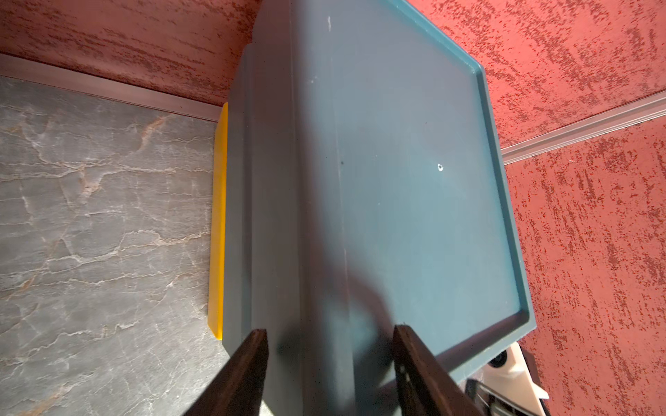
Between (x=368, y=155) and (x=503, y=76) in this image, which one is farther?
(x=503, y=76)

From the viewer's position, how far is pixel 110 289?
0.21m

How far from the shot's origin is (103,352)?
0.660ft

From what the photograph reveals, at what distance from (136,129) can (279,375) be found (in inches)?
10.91

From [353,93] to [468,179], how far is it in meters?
0.10

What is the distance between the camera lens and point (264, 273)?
0.360ft

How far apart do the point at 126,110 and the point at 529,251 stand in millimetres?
802

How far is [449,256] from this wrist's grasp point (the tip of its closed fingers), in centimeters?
8.0

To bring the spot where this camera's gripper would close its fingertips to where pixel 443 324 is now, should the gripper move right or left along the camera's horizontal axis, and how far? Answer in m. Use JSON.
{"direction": "right", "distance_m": 0.058}

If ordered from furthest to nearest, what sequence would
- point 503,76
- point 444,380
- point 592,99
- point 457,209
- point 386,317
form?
point 592,99 > point 503,76 > point 457,209 > point 386,317 > point 444,380

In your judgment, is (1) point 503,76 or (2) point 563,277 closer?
(1) point 503,76

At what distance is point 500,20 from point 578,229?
0.51 meters

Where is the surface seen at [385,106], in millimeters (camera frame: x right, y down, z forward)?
(29, -49, 122)

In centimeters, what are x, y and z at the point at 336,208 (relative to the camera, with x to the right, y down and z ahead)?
(0.2, 0.1, 8.5)

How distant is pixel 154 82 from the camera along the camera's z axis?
0.889ft

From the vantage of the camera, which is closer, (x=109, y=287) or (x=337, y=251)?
(x=337, y=251)

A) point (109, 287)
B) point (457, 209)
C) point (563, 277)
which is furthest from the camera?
point (563, 277)

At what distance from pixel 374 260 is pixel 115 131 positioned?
0.29m

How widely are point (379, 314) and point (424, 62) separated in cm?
14.7

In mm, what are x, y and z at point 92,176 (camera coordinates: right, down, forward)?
(-224, -27, 219)

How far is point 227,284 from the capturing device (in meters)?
0.17

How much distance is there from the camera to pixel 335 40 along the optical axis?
108 mm

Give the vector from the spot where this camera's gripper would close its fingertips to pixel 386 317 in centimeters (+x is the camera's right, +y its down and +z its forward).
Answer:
(2.3, -0.7, 0.2)

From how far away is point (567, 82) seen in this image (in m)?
0.35

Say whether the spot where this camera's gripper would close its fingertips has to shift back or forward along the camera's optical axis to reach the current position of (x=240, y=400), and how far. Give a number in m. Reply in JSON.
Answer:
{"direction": "back", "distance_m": 0.026}

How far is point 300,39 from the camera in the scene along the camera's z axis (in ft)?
0.32

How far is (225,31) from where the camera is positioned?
21.8cm
